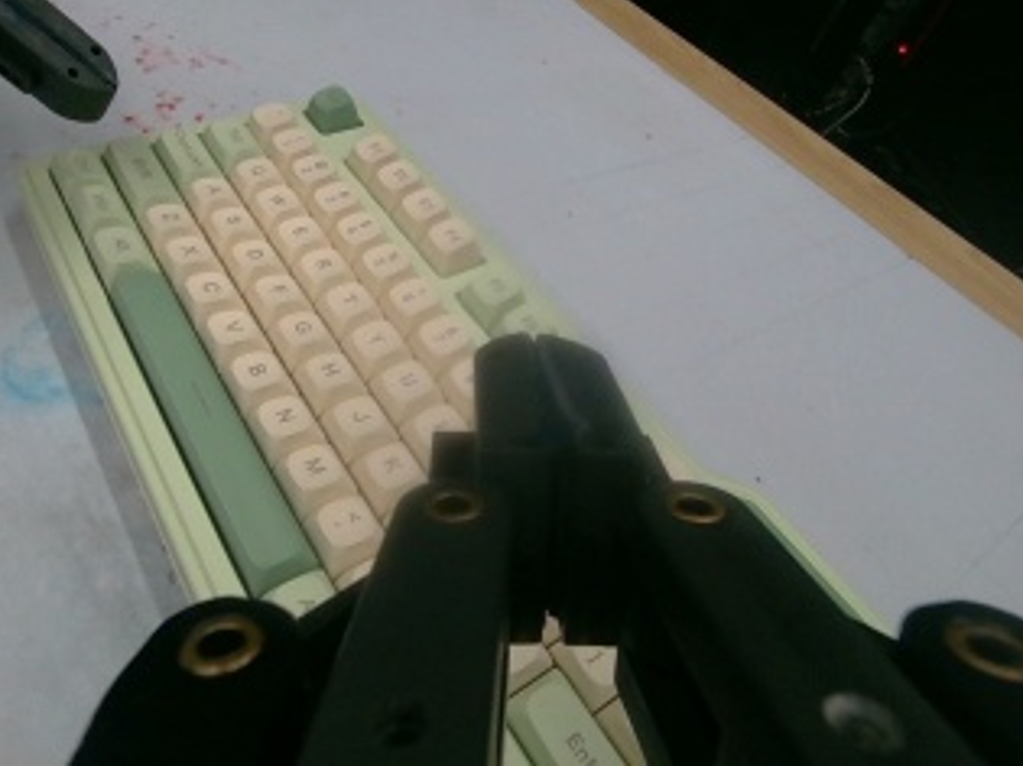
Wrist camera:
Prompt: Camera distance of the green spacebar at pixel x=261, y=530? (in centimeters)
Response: 17.9cm

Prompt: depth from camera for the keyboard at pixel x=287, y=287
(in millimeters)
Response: 232mm

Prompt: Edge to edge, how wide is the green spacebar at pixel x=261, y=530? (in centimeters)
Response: 1.7cm

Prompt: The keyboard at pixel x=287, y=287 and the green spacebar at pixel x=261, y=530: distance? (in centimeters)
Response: 8.7cm

